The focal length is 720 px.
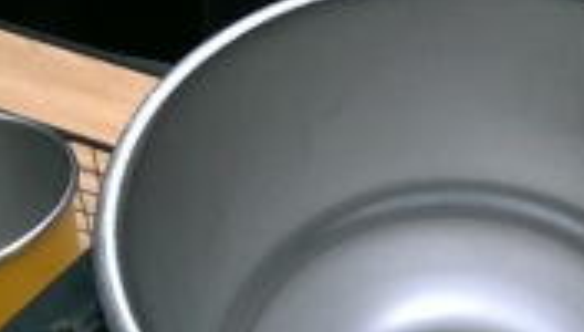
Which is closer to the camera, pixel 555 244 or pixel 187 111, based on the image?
pixel 187 111

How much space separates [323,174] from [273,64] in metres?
0.018

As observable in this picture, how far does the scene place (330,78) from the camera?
0.095 metres

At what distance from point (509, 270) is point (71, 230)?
15.0cm

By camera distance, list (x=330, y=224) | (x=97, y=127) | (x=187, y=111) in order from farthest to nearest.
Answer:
1. (x=97, y=127)
2. (x=330, y=224)
3. (x=187, y=111)

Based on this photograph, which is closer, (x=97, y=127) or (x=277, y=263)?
(x=277, y=263)

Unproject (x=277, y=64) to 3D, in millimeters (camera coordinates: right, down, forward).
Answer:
(-1, -12, 91)

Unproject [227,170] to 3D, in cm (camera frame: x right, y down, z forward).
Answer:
(-0.7, 0.1, 9.0)

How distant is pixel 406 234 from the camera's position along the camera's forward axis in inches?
4.44

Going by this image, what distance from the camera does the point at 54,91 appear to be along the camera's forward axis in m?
0.494

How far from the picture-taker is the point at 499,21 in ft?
0.307

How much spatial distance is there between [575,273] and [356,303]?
3.5cm

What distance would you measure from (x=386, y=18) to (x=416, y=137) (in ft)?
0.060

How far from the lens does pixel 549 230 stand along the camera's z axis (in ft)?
0.351

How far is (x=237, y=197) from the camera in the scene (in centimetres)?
9.2

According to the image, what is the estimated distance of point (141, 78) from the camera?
50.8cm

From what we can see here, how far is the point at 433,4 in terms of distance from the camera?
94 mm

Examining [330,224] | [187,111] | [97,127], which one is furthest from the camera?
[97,127]

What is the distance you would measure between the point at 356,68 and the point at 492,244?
39mm

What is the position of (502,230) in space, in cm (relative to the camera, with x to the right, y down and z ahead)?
(3.4, 1.0, 11.1)

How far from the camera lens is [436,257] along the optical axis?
0.115 m

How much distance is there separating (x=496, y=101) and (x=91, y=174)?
1.164 ft

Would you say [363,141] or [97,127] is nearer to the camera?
[363,141]
